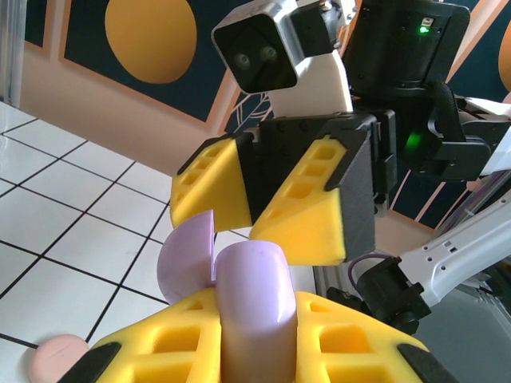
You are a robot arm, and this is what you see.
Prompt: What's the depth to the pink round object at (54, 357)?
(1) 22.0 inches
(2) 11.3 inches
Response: 2

